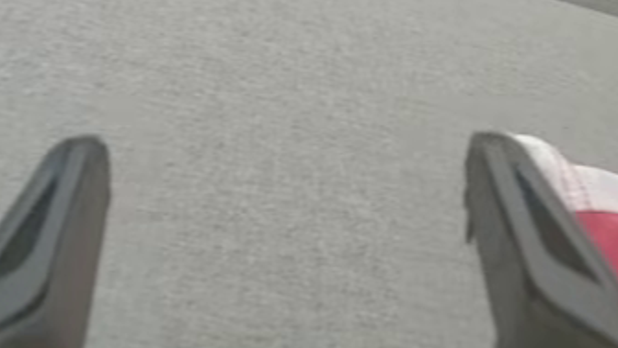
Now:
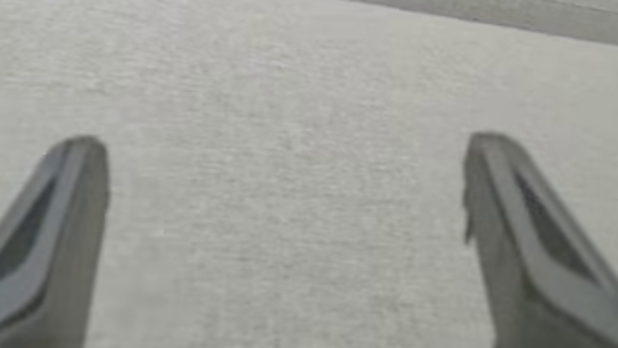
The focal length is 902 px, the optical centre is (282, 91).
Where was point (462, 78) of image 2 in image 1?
[495, 22]
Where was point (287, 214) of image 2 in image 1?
[334, 100]
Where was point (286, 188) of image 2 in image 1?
[334, 81]
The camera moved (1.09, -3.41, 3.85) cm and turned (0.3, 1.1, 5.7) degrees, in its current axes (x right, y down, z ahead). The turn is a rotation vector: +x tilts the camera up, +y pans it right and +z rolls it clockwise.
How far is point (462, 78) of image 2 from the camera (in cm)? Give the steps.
Same point in image 1: (495, 22)
Lens distortion: small
Corrected for the turn = (495, 22) rotated by (-0.3, -1.1, -5.7) degrees = (469, 7)
Parallax in y = 7 - 78 = -71 px
Pixels from centre = 7 - 91 = -84 px
Depth = (focal length × move down - pixels from centre × move ahead) / parallax = (902 × (-3.41) - (-84) × 3.85) / (-71) = (-3075.82 - (-323.4)) / (-71) = -2752.42 / (-71) = 38.8 cm
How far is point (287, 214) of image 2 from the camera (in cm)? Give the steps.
Same point in image 1: (334, 100)
Lens distortion: small
Corrected for the turn = (334, 100) rotated by (-0.3, -1.1, -5.7) degrees = (318, 100)
Parallax in y = 100 - 214 = -114 px
Pixels from centre = 100 - 91 = 9 px
Depth = (focal length × move down - pixels from centre × move ahead) / parallax = (902 × (-3.41) - 9 × 3.85) / (-114) = (-3075.82 - 34.65) / (-114) = -3110.47 / (-114) = 27.3 cm
